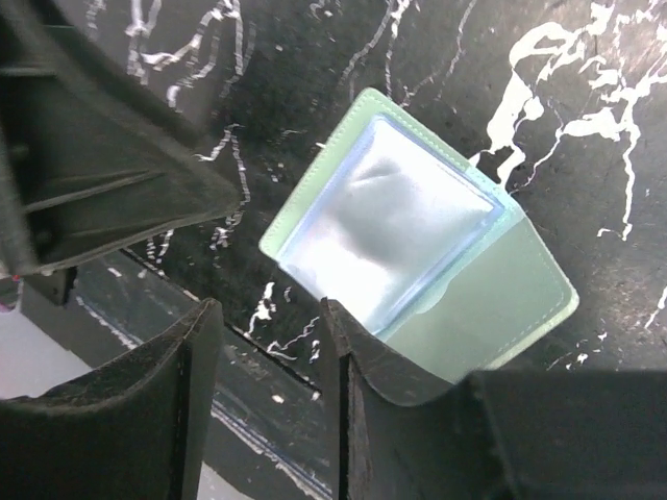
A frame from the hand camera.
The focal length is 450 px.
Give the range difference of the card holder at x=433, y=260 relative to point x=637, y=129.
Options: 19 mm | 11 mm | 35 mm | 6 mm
35 mm
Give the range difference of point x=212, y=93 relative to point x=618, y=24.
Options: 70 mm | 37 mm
70 mm
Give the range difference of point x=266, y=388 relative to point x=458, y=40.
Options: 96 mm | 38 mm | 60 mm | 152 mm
96 mm
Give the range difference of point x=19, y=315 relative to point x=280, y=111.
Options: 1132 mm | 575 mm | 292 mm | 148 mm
148 mm
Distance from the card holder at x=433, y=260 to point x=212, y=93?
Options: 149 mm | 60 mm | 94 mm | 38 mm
149 mm
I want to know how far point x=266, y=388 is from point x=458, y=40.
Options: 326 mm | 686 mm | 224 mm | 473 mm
224 mm
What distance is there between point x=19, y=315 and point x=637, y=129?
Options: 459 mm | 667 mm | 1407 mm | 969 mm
459 mm
